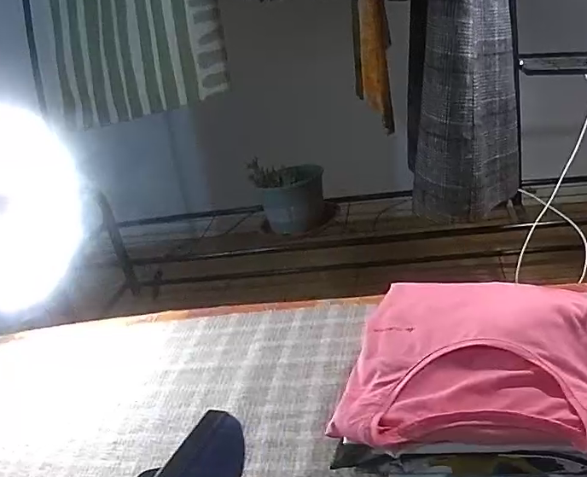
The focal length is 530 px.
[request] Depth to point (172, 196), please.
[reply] Close to 175.8 cm.
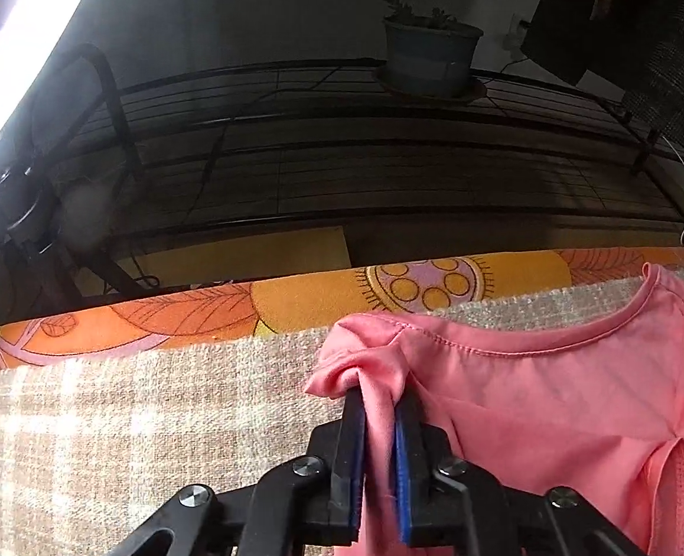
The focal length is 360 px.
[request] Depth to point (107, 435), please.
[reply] Close to 10.9 cm.
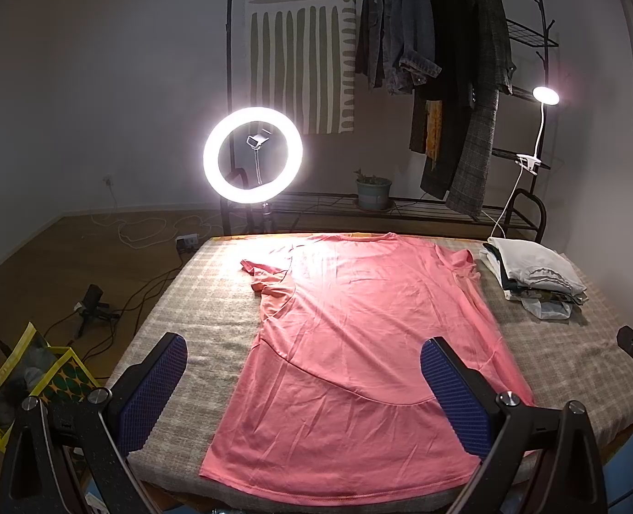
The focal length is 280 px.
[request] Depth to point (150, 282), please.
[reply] Close to 109.4 cm.
